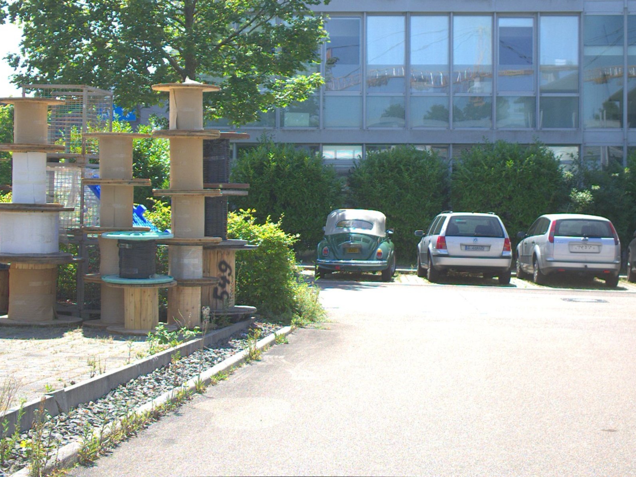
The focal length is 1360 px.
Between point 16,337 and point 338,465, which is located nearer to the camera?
point 338,465

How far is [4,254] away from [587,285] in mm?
15786

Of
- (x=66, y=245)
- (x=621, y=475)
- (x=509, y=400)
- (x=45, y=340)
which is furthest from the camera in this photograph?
(x=66, y=245)

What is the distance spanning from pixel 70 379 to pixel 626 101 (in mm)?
32905

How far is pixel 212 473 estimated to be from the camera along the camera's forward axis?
26.6 ft

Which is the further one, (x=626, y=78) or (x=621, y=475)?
(x=626, y=78)

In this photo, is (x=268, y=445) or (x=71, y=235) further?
(x=71, y=235)

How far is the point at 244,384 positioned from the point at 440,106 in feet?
86.8

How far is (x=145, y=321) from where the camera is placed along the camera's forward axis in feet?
49.5

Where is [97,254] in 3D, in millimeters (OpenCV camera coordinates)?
(-2694, 201, 16627)

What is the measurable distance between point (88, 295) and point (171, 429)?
712 cm

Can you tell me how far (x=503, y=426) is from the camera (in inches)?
392

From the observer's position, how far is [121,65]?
97.7 ft

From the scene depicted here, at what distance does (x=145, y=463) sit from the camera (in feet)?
27.6

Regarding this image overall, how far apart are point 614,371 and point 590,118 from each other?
25.3m

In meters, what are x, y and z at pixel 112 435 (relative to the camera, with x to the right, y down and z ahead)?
(-1.29, 1.22, 8.49)

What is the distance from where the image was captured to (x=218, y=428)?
9.79 m

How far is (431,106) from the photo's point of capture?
38023 millimetres

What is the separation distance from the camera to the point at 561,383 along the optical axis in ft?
40.8

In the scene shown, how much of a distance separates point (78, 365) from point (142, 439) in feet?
10.5

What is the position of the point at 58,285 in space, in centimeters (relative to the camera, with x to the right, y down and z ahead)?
(-303, 54, 1586)

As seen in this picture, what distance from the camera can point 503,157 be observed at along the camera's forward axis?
112 feet

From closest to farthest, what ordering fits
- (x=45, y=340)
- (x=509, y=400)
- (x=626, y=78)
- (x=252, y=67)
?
1. (x=509, y=400)
2. (x=45, y=340)
3. (x=252, y=67)
4. (x=626, y=78)
